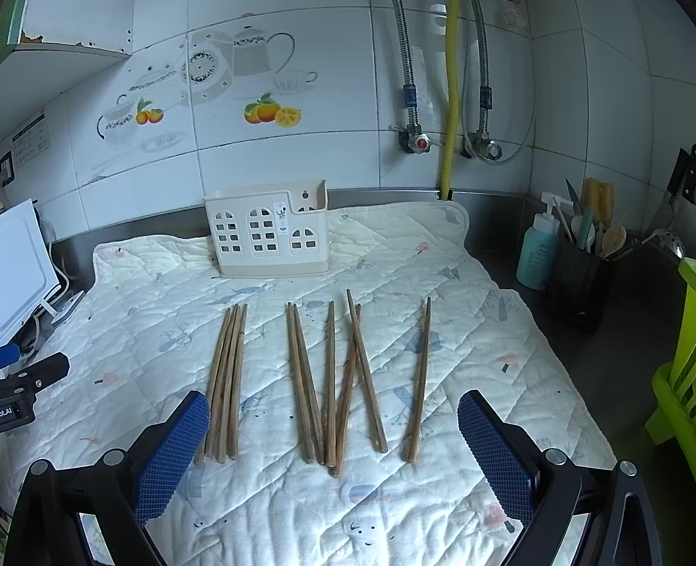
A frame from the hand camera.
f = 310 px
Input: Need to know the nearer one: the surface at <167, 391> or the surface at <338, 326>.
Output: The surface at <167, 391>.
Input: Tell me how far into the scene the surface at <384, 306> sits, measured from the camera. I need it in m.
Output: ~0.404 m.
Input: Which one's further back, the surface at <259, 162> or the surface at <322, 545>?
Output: The surface at <259, 162>.
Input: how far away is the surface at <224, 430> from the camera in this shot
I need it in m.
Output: ~0.232 m.
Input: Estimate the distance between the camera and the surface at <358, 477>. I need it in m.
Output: ~0.199 m.
